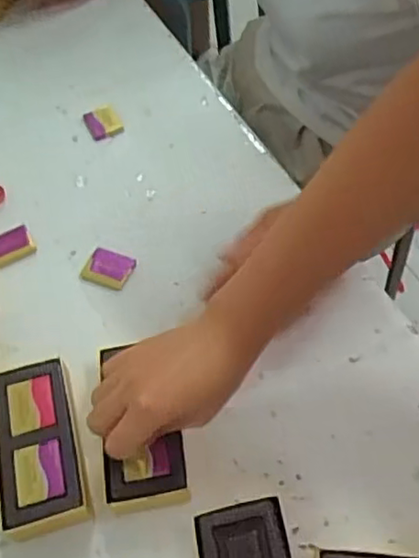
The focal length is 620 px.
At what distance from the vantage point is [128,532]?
0.430m

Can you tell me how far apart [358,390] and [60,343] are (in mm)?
241

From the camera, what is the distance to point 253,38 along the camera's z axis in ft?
2.695

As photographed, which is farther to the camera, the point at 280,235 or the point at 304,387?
the point at 304,387

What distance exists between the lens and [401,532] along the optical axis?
0.425m

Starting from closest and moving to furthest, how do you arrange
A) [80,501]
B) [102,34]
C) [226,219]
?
[80,501]
[226,219]
[102,34]

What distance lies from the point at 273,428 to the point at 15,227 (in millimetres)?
295

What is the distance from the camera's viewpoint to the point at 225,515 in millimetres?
406

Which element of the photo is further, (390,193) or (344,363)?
(344,363)

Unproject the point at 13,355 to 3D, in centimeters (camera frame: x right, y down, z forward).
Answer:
(-15.9, 6.1, 50.9)

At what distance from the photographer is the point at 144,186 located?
0.592 metres

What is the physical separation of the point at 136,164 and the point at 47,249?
125mm

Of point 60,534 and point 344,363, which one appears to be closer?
point 60,534

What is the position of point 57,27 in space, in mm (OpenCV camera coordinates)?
(-180, -297, 727)

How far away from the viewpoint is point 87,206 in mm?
579

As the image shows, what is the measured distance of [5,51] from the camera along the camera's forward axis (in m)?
0.704

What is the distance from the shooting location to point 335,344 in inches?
19.49

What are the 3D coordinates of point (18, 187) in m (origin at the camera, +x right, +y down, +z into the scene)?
(-0.182, -0.088, 0.594)

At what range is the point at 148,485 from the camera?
422mm

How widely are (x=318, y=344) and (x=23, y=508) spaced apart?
0.244m

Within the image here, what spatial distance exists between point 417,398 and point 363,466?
70 mm

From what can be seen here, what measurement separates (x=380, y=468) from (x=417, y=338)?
0.111 metres

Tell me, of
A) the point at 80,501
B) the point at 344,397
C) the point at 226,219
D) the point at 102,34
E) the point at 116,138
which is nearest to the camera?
the point at 80,501
